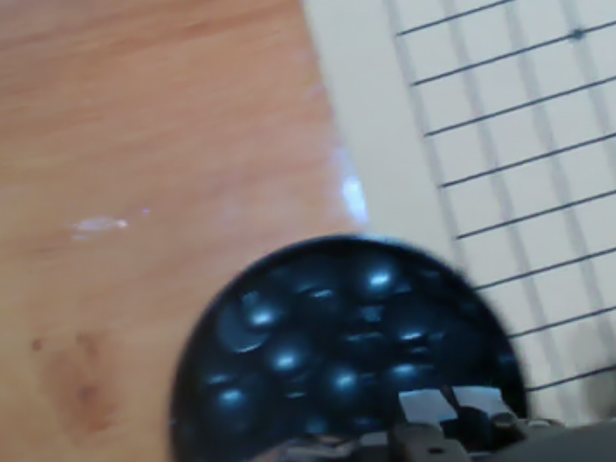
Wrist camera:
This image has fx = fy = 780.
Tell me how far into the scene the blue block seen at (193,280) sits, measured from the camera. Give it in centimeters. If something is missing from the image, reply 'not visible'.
not visible
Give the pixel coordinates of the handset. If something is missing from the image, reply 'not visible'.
not visible
